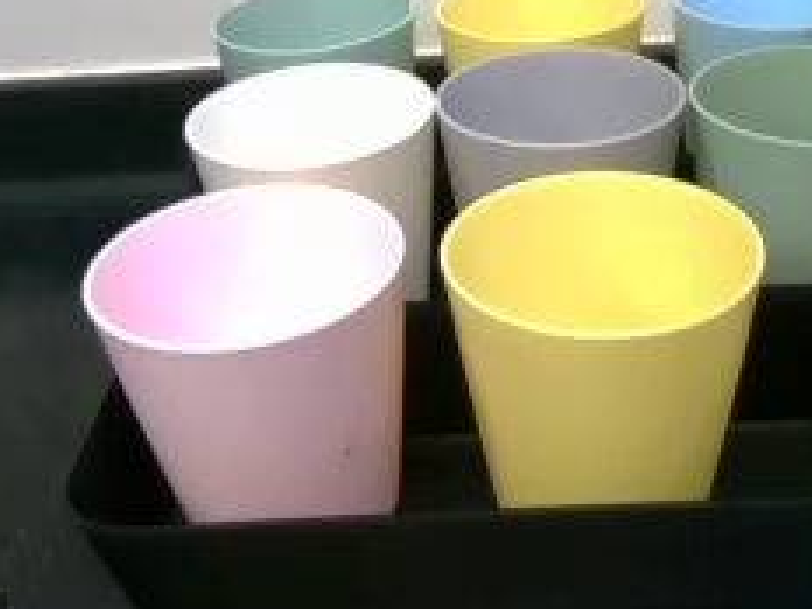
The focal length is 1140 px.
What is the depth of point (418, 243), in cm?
36.0
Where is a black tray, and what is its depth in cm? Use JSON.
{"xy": [803, 544], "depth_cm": 26.3}
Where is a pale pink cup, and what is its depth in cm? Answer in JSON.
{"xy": [243, 288], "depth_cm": 30.3}
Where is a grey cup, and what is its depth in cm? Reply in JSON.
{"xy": [568, 110], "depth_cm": 37.2}
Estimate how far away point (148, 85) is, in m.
0.499
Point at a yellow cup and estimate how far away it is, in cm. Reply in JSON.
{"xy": [600, 264], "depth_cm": 30.3}
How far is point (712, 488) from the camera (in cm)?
32.0
